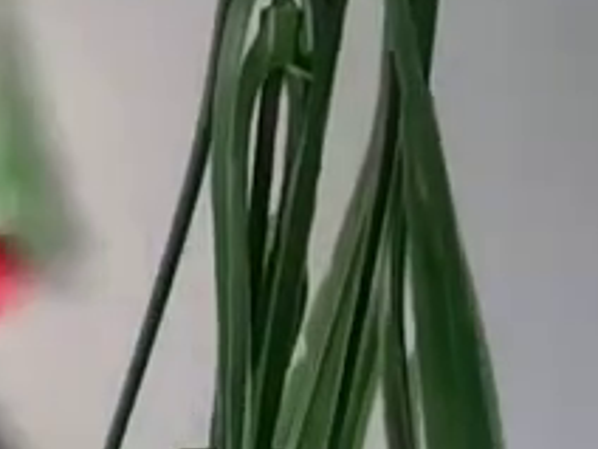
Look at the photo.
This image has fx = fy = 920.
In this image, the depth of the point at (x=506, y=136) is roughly 272 mm.
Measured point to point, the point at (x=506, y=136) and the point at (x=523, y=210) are 22 mm apart.
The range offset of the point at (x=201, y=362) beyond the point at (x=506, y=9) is 109 mm.
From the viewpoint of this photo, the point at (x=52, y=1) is 349 mm away.
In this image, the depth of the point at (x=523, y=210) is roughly 276 mm.
